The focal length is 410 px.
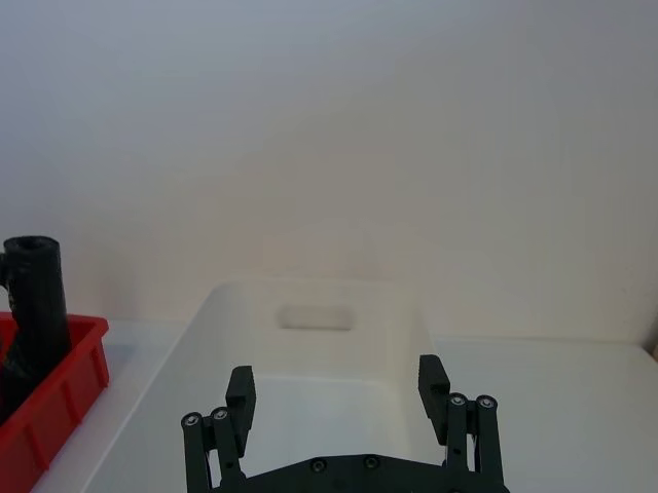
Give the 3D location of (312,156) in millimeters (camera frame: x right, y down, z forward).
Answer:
(-16, -97, 436)

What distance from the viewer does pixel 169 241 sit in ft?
1.60

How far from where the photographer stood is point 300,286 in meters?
0.41

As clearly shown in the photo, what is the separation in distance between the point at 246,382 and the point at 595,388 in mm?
433

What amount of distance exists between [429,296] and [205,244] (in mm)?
282

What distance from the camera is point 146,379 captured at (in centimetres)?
43.7

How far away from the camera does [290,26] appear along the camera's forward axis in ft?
1.26

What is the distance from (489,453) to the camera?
13.2cm

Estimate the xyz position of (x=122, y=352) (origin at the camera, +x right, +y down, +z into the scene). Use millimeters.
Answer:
(-243, 126, 477)

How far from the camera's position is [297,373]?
1.447 ft

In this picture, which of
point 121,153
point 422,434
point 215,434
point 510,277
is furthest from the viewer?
point 510,277

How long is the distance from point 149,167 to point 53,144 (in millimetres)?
106

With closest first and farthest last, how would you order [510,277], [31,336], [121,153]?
[31,336] → [121,153] → [510,277]

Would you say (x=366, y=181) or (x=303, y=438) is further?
(x=366, y=181)

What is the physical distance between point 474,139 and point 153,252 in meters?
0.39

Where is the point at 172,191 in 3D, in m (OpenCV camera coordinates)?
(-0.177, -0.063, 0.460)

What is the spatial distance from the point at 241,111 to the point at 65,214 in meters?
0.25

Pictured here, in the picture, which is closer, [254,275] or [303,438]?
[303,438]

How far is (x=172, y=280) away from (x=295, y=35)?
1.058 ft

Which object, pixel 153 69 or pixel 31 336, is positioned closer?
pixel 31 336

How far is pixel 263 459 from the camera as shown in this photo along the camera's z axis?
1.142 ft

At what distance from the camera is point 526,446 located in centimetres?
36.8

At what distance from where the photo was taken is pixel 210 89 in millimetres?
411
